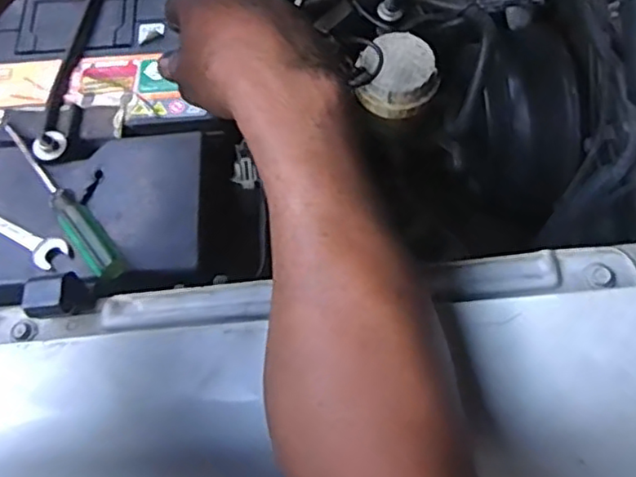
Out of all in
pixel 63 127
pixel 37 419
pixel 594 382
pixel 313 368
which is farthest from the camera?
pixel 63 127

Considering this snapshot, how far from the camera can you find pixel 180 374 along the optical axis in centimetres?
35.8

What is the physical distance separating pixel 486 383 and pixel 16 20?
0.493 meters

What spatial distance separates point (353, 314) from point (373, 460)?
0.063 m

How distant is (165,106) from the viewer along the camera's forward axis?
1.675ft

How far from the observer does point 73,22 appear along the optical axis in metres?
0.541

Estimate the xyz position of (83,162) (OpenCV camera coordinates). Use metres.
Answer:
(-0.182, -0.059, 0.487)

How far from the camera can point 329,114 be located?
30.6cm

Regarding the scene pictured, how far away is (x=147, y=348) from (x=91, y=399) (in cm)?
4.4

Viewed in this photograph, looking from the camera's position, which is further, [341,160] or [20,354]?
[20,354]

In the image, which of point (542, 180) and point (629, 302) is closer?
point (629, 302)

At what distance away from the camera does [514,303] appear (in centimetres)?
33.7

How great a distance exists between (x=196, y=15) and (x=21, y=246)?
226mm

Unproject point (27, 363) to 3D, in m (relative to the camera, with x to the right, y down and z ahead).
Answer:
(-0.170, 0.073, 0.373)

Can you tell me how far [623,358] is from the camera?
12.69 inches

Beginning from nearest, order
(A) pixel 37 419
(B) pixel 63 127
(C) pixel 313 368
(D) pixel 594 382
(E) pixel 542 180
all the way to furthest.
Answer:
(C) pixel 313 368, (D) pixel 594 382, (A) pixel 37 419, (B) pixel 63 127, (E) pixel 542 180

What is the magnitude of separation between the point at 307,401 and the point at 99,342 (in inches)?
5.93

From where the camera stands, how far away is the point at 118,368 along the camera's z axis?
0.366 m

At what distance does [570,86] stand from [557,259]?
11.35 inches

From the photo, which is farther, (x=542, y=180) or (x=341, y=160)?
(x=542, y=180)

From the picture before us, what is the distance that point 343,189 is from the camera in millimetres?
296

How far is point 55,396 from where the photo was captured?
0.371 m

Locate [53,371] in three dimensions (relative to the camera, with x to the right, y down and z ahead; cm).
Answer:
(-15.4, 7.7, 37.0)
